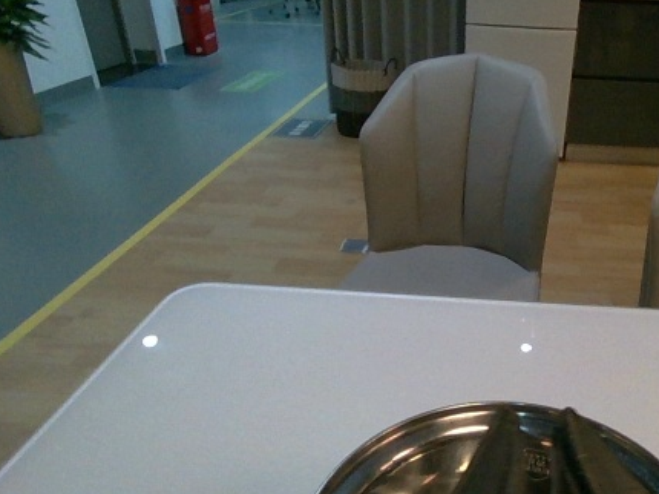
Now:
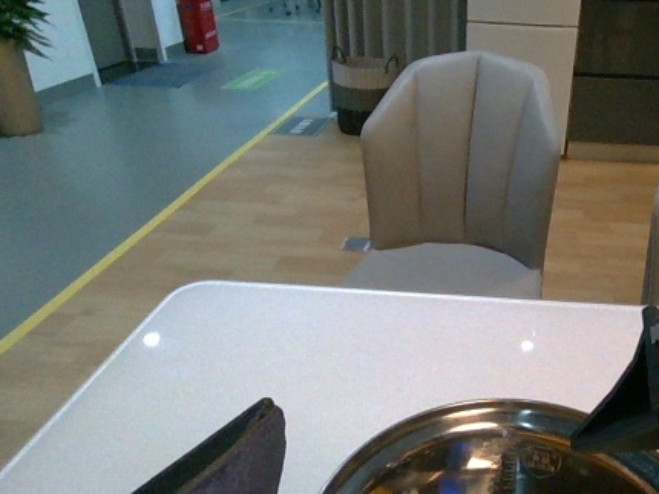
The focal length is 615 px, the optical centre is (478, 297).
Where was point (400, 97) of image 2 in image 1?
[399, 99]
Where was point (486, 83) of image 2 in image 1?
[484, 85]
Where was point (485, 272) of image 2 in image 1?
[483, 274]
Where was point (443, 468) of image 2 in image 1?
[438, 471]
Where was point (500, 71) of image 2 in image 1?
[498, 73]
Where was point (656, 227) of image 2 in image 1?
[654, 230]
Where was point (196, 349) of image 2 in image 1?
[194, 351]
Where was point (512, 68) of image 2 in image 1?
[510, 70]
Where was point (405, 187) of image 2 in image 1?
[403, 190]
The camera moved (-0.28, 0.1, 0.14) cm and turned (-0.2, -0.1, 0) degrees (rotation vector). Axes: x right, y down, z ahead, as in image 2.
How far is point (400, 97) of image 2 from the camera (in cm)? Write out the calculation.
Same point in image 1: (399, 99)
Lens distortion: small
With the camera's turn undone = (399, 99) rotated by (0.2, 0.1, 0) degrees = (400, 97)
Parallax in x = 400 − 400 = 0 px, too small to triangulate
Depth by eye ≈ 145.0 cm
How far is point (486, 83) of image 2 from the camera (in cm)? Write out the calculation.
Same point in image 1: (484, 85)
Lens distortion: small
With the camera's turn undone = (484, 85) rotated by (0.2, 0.1, 0) degrees = (485, 83)
Parallax in x = 485 − 486 = -1 px, too small to triangulate
Depth by eye ≈ 146.4 cm
